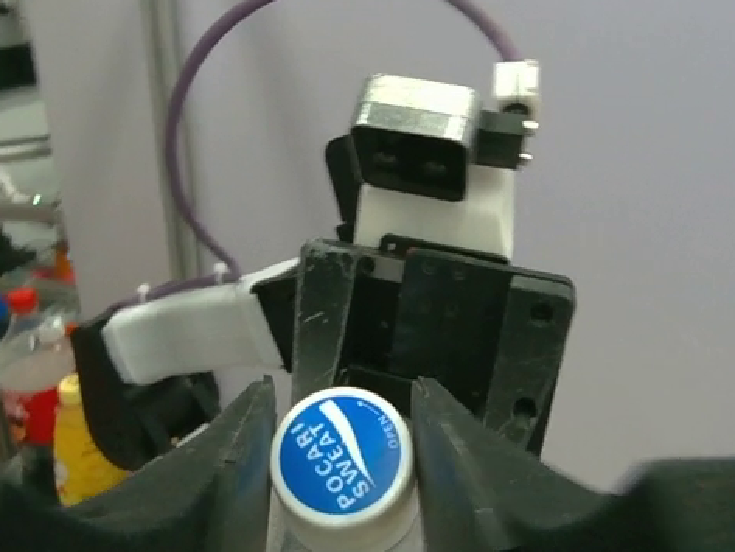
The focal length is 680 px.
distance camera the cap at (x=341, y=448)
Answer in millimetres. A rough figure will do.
Somewhere near 119 millimetres.
